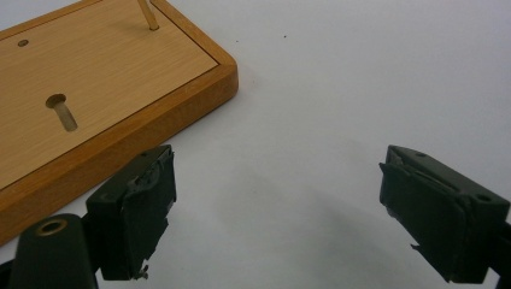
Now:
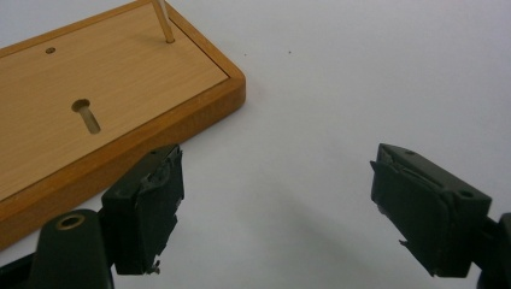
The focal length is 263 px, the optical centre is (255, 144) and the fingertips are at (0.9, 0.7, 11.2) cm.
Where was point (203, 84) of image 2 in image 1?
[190, 73]
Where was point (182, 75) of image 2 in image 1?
[167, 63]
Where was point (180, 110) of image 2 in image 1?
[165, 101]
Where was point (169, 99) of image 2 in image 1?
[153, 90]
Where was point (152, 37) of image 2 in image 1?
[134, 25]
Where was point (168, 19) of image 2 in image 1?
[150, 4]
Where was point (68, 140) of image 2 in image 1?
[41, 139]
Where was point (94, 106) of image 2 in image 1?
[71, 101]
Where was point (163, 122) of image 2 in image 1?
[146, 115]
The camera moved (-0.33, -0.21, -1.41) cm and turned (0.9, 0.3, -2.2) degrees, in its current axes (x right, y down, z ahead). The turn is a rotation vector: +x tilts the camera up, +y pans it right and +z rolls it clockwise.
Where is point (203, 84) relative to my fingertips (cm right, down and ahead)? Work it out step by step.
Same point in image 1: (190, 73)
Lens distortion: small
Corrected for the turn = (190, 73) rotated by (-0.9, -0.3, 2.2) degrees = (192, 75)
Disparity in x = 192 − 203 = -11 px
Pixels from centre = 192 − 255 = -63 px
Depth = (focal length × move right − pixels from centre × move ahead) ÷ disparity = (263 × (-0.33) − (-63) × (-1.41)) ÷ (-11) = (-86.79 − 88.83) ÷ (-11) = -175.62 ÷ (-11) = 16.0 cm
Right of the camera = (x − centre x) × depth ÷ focal length = (203 − 255) × 16.0 ÷ 263 = -3.2 cm
Down from the camera = (y − centre y) × depth ÷ focal length = (84 − 144) × 16.0 ÷ 263 = -3.7 cm
Offset = (right, down, depth) − fingertips = (-3.2, -3.7, 16.0) − (0.9, 0.7, 11.2) = (-4.1, -4.4, 4.8) cm
If I closed now, would that point be between the fingertips? no
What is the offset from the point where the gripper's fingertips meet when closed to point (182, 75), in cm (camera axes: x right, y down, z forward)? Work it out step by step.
Same point in image 1: (167, 63)
Lens distortion: small
Corrected for the turn = (167, 63) rotated by (-0.9, -0.3, 2.2) degrees = (169, 64)
Disparity in x = 169 − 182 = -13 px
Pixels from centre = 169 − 255 = -86 px
Depth = (focal length × move right − pixels from centre × move ahead) ÷ disparity = (263 × (-0.33) − (-86) × (-1.41)) ÷ (-13) = (-86.79 − 121.26) ÷ (-13) = -208.05 ÷ (-13) = 16.0 cm
Right of the camera = (x − centre x) × depth ÷ focal length = (182 − 255) × 16.0 ÷ 263 = -4.4 cm
Down from the camera = (y − centre y) × depth ÷ focal length = (75 − 144) × 16.0 ÷ 263 = -4.2 cm
Offset = (right, down, depth) − fingertips = (-4.4, -4.2, 16.0) − (0.9, 0.7, 11.2) = (-5.3, -4.9, 4.8) cm
If I closed now, would that point be between the fingertips? no
